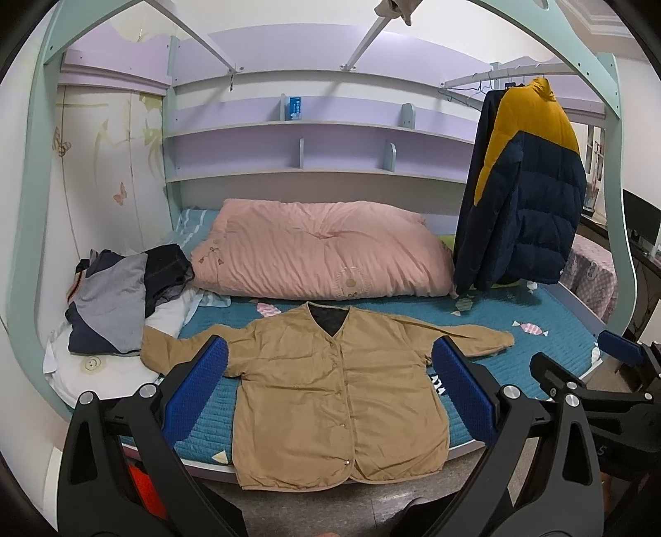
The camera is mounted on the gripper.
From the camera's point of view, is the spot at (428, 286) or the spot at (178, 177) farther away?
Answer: spot at (178, 177)
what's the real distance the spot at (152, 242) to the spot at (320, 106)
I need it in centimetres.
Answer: 109.0
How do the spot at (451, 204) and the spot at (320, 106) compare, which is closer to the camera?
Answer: spot at (320, 106)
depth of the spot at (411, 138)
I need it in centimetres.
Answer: 119.3
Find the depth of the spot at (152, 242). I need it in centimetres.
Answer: 103.5
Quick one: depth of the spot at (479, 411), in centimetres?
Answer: 6.8
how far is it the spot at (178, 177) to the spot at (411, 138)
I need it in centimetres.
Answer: 127.4
